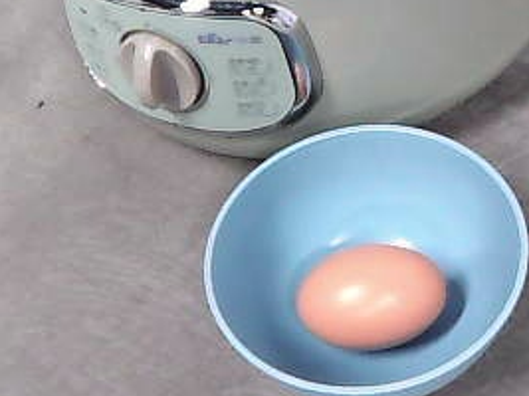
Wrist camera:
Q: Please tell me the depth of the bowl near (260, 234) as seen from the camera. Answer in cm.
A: Roughly 38.4 centimeters from the viewpoint.
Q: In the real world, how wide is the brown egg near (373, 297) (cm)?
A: Just about 4.3 centimeters.
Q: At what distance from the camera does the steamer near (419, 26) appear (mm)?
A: Roughly 346 millimeters.
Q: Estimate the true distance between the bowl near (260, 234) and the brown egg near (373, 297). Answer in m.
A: Looks like 0.057 meters.
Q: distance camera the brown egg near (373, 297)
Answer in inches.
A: Estimated at 14.0 inches.
